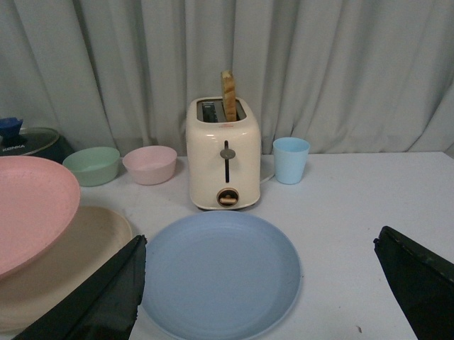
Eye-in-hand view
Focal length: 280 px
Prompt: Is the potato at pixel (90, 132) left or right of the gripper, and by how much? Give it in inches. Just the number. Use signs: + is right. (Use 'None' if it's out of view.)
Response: None

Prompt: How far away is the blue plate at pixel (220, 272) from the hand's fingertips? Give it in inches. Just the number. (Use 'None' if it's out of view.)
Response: 12.8

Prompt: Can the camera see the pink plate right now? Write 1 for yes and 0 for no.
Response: 1

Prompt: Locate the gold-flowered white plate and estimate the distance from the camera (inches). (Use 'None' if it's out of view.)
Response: None

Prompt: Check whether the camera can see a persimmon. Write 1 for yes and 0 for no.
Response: 0

